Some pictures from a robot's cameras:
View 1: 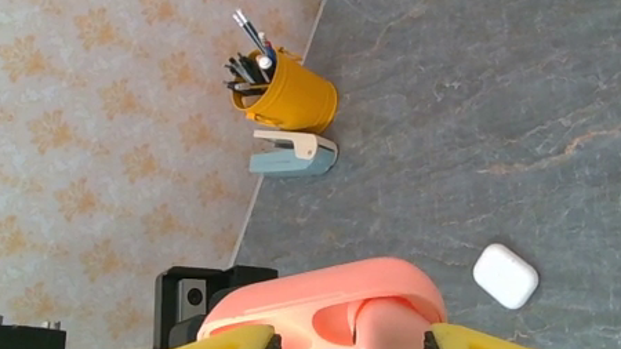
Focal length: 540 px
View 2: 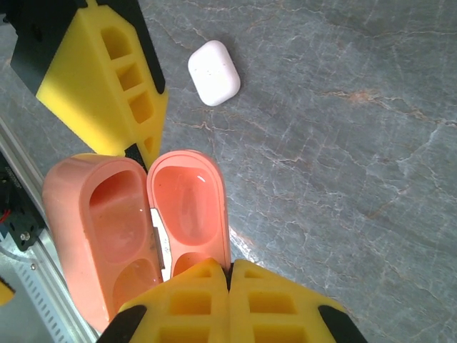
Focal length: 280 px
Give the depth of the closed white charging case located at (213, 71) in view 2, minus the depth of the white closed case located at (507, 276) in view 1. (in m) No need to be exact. -0.23 metres
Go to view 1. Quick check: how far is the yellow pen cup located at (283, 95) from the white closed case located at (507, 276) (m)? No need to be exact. ~0.36 metres
